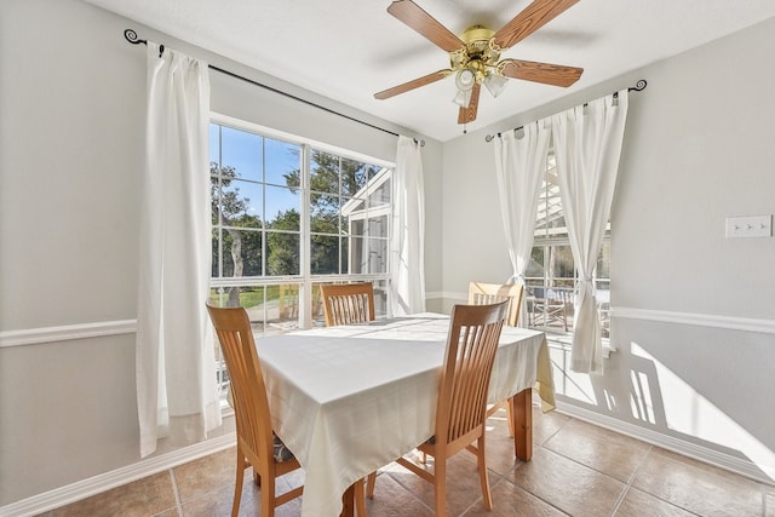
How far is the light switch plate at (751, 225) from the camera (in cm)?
183.4
